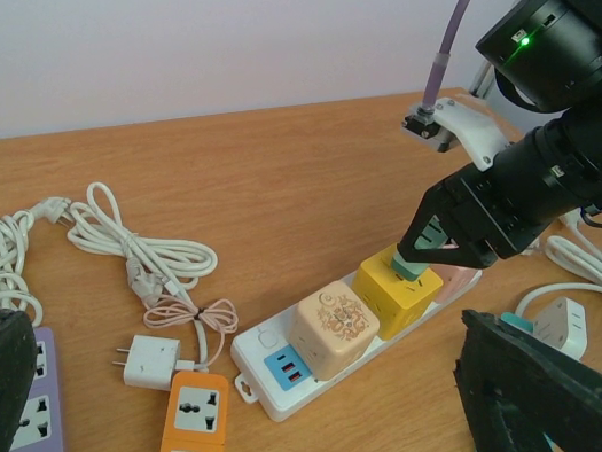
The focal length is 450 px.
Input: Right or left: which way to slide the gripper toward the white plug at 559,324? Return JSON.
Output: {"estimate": "right"}
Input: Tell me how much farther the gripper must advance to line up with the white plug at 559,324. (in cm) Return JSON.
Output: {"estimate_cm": 24.5}
